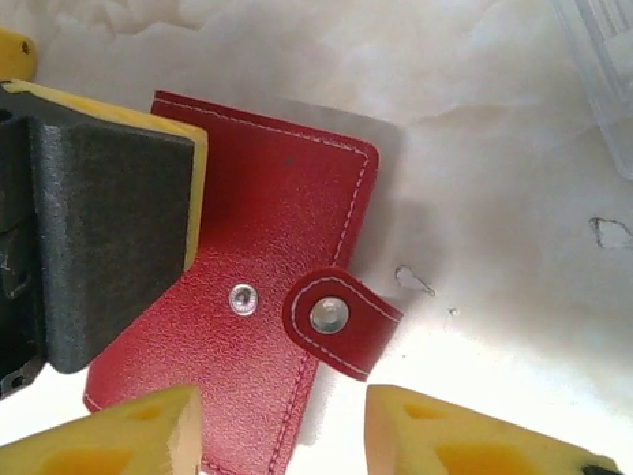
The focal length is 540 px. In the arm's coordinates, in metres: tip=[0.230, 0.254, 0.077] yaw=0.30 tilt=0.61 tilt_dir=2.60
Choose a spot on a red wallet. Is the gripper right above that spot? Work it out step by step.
Red wallet: at (269, 305)
Going straight down, the gripper lands at: (354, 351)
Offset right in the picture ~ -0.028 m
Offset up in the picture ~ 0.007 m
Picture right, in the arm's axes = (cos(yaw), sin(yaw)) = (cos(0.30), sin(0.30)) = (0.955, 0.296)
Picture up, in the arm's axes = (-sin(yaw), cos(yaw)) = (-0.296, 0.955)
Move = offset right * picture right + offset up * picture up = -0.028 * (0.955, 0.296) + 0.007 * (-0.296, 0.955) = (-0.029, -0.002) m
New position = tip + move = (0.230, 0.254) + (-0.029, -0.002) = (0.201, 0.252) m
Distance to move = sqrt((-0.029)**2 + (-0.002)**2) = 0.029 m
Lined up (within 0.02 m)? 0.029 >= 0.02, so no
